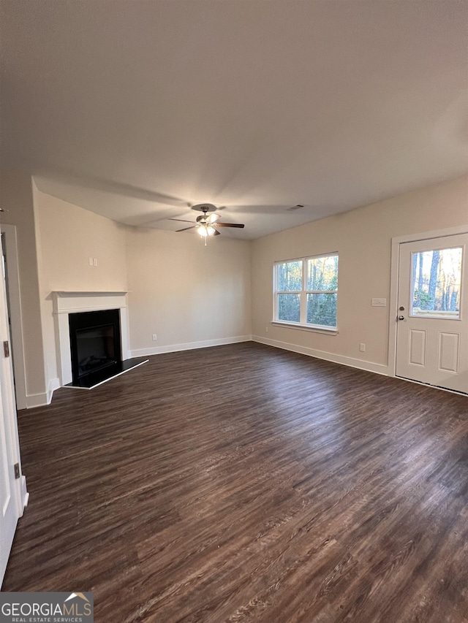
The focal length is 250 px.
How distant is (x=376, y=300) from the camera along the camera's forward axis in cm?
400

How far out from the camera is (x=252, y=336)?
689 centimetres

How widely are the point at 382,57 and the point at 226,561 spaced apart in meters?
2.92

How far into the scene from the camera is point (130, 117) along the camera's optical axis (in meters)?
1.94

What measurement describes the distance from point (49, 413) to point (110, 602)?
2351mm

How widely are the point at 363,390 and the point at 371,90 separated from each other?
3.17 m

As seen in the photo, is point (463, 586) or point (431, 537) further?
point (431, 537)

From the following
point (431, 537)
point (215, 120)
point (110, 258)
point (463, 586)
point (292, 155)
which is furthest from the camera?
point (110, 258)

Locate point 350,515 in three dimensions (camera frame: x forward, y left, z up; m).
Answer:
(1.51, -0.71, -1.24)

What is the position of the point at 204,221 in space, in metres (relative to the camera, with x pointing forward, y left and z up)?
(3.86, 0.46, 1.40)

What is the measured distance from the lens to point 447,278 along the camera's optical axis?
323cm

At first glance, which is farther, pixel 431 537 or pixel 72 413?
pixel 72 413

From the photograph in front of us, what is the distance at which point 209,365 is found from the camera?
4.61 meters

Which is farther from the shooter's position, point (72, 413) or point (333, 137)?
point (72, 413)

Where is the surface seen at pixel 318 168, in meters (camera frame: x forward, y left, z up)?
(2.80, -0.95, 1.61)

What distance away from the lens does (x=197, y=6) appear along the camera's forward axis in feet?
3.92

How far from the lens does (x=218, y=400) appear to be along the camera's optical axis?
123 inches

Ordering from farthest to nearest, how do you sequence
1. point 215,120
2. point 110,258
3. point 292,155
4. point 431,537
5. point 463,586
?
1. point 110,258
2. point 292,155
3. point 215,120
4. point 431,537
5. point 463,586

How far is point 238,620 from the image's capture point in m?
1.01

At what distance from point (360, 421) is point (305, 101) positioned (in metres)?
2.88

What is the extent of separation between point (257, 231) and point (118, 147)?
3658mm

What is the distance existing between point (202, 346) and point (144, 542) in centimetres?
477

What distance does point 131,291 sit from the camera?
514 cm
